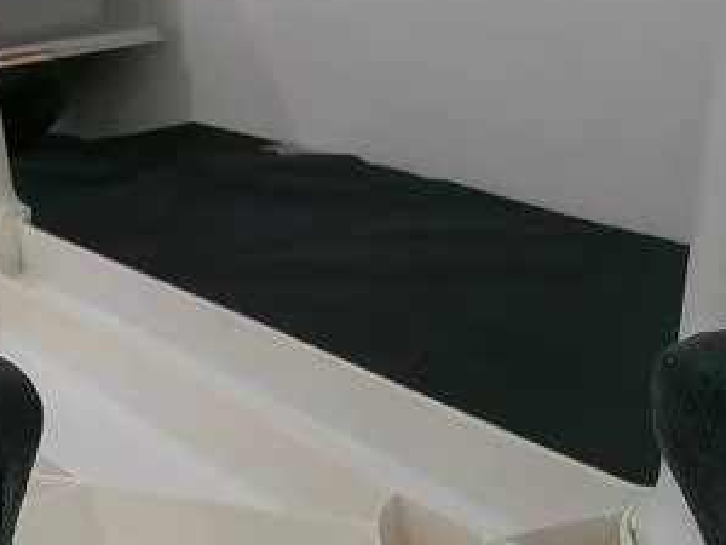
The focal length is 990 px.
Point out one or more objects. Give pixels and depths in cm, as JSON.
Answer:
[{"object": "ribbed underside", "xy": [129, 541], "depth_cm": 31.6}]

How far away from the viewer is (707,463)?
0.306 feet

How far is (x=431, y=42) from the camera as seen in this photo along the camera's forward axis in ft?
2.59

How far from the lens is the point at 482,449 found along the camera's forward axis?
338mm

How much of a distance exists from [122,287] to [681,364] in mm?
428

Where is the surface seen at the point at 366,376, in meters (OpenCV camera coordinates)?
(0.001, 0.039, 0.377)

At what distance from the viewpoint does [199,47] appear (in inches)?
38.46

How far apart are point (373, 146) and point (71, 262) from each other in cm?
37.5

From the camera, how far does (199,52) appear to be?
97.9 cm

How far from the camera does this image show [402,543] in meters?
0.31

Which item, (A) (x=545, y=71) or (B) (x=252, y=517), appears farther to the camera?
(A) (x=545, y=71)

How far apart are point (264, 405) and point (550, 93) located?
0.42 metres

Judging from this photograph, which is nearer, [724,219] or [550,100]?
[724,219]

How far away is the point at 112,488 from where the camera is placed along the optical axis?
0.32 metres

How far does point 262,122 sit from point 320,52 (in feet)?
0.35

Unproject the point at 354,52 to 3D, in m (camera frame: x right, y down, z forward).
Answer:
(-0.008, -0.187, 0.844)

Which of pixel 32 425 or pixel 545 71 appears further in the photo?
pixel 545 71

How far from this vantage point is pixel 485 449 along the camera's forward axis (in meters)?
0.34
